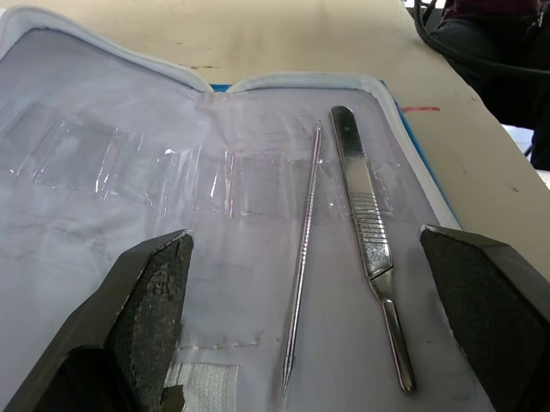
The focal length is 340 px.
Identify whichever of pixel (388, 342) and pixel (535, 216) lies farther from the camera. Use a full sentence.
In terms of distance to the camera, between pixel (388, 342) and pixel (535, 216) the larger belongs to pixel (535, 216).
Can you tell if pixel (264, 291) is more than 0.04 m away from the camera? (Y/N)
Y
Depth-wise, pixel (141, 122) or pixel (194, 239): which comes first? Use a full sentence.
Of pixel (141, 122) and pixel (194, 239), the lower depth value goes to pixel (194, 239).
Depth to pixel (347, 88), please. Use a full sentence.
The range from the camera to pixel (347, 88) is 0.164 m.
Let me know the depth of pixel (79, 312). Use a full sentence.
From the lens, pixel (79, 312) is about 0.061 m away.
In three-dimensional space, how far apart are pixel (264, 291) and pixel (79, 312)? Use a full sentence.
As the crow flies, pixel (264, 291) to pixel (79, 312) is 0.046 m.
